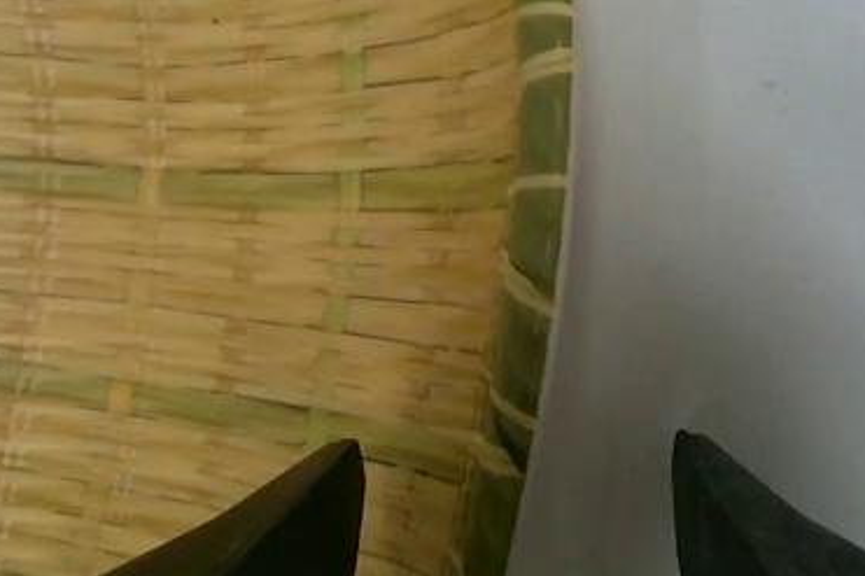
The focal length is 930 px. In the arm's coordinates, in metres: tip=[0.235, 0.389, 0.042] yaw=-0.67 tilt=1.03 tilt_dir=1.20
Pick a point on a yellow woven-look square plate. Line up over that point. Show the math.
Yellow woven-look square plate: pixel (197, 194)
Where the gripper would land: (571, 454)
Gap right in the picture ≈ -0.079 m
Gap up in the picture ≈ 0.053 m
Picture right, in the arm's axes = (cos(yaw), sin(yaw)) = (cos(-0.67), sin(-0.67)) = (0.784, -0.621)
Picture up, in the arm's axes = (-sin(yaw), cos(yaw)) = (0.621, 0.784)
Move = gap right * picture right + gap up * picture up = -0.079 * (0.784, -0.621) + 0.053 * (0.621, 0.784) = (-0.029, 0.091) m
Target = tip + move = (0.235, 0.389) + (-0.029, 0.091) = (0.206, 0.480) m
Distance to move = sqrt((-0.029)^2 + 0.091^2) = 0.096 m
Lined up before moving (within 0.02 m)? 0.096 >= 0.02, so no
